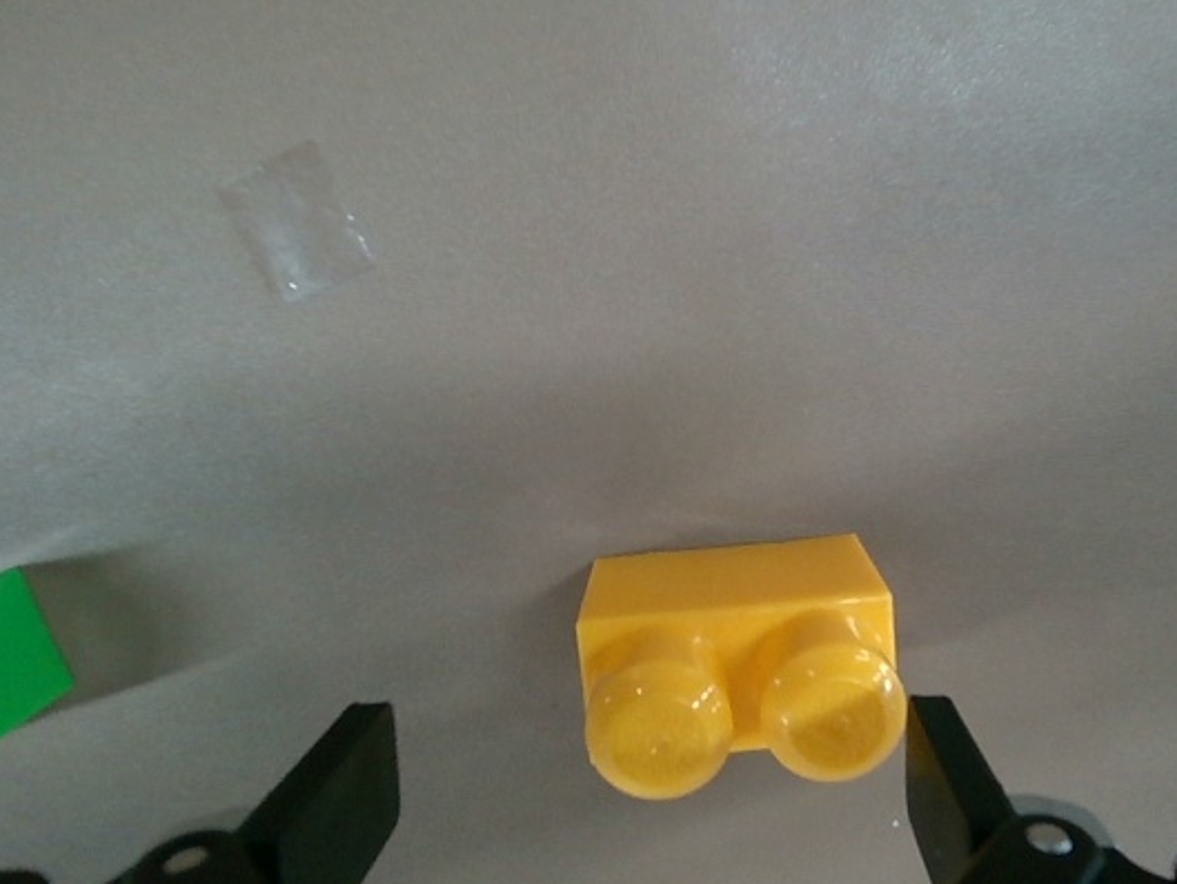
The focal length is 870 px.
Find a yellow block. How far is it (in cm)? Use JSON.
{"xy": [755, 646], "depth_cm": 16.9}
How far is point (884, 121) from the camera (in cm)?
19.2
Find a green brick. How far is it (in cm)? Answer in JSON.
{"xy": [32, 680], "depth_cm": 18.7}
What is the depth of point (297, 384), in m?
0.191
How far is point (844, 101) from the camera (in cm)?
19.1
